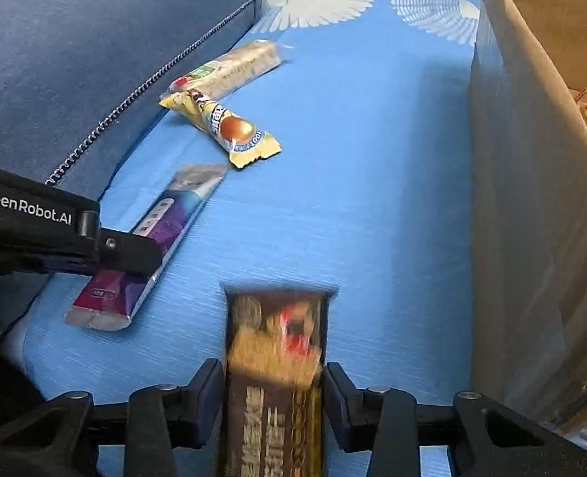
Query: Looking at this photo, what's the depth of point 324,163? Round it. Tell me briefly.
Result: It's roughly 29 centimeters from the lens.
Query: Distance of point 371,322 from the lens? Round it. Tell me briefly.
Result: I'd estimate 20 centimeters.
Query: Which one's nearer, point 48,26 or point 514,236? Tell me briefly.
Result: Looks like point 514,236.
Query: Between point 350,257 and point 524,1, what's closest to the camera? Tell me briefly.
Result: Going with point 350,257.
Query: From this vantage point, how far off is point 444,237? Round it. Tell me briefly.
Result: 24 centimeters.
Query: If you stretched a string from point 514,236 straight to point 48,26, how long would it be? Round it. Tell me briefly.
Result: roughly 32 centimeters
